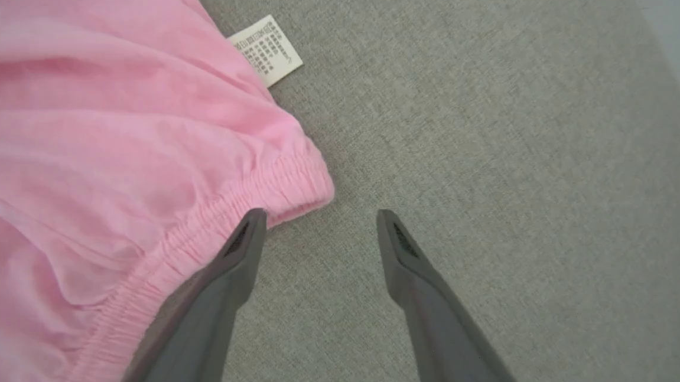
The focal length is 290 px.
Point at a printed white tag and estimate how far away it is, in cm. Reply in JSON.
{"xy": [267, 51], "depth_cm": 13.2}
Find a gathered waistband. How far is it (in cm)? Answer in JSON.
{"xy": [293, 183], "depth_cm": 11.6}
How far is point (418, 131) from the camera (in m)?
0.145
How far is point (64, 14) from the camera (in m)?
0.112
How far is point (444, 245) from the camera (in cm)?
14.8
